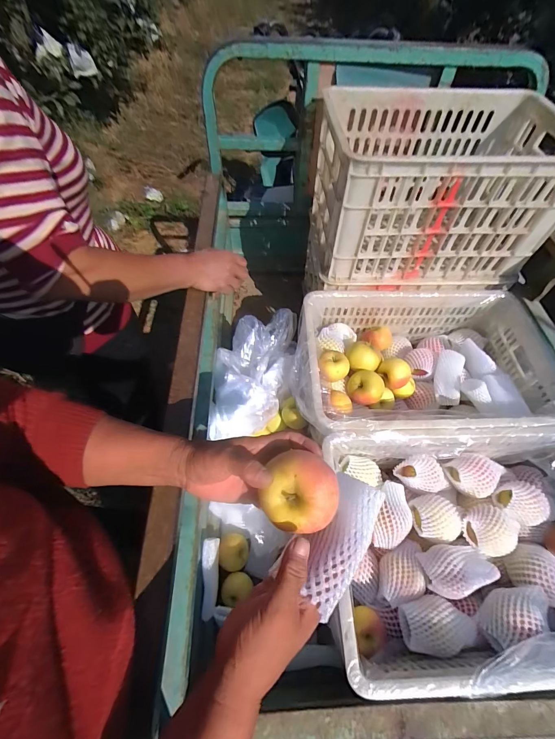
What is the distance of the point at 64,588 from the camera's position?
27.3 cm

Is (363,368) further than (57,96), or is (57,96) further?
(57,96)

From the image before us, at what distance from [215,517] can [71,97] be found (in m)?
2.196

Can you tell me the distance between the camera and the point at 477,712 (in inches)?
16.22

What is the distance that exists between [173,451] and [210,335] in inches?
16.73

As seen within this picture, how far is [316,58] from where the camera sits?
2.332 feet

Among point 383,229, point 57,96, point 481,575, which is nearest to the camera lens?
point 481,575

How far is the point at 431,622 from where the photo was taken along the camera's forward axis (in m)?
0.516

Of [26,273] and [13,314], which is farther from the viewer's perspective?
[13,314]

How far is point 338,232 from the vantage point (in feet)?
2.273

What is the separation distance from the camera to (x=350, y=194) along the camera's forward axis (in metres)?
0.618

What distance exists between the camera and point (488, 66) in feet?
2.407

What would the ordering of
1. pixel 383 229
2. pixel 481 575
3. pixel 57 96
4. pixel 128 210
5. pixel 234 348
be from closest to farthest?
pixel 481 575 → pixel 383 229 → pixel 234 348 → pixel 57 96 → pixel 128 210

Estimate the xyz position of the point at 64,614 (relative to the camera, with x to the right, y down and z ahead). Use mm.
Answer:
(-172, 198, 263)

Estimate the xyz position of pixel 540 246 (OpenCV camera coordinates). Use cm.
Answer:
(60.9, -28.3, 75.2)

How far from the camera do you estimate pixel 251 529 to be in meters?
0.697

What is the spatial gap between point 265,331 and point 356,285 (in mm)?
251

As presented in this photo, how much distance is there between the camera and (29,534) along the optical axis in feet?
0.817

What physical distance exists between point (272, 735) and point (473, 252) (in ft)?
3.044

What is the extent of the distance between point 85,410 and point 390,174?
2.032 ft

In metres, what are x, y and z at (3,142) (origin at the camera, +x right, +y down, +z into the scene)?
(-0.299, -0.247, 0.354)

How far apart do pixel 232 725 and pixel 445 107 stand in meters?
1.098

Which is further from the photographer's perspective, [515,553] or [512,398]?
[512,398]
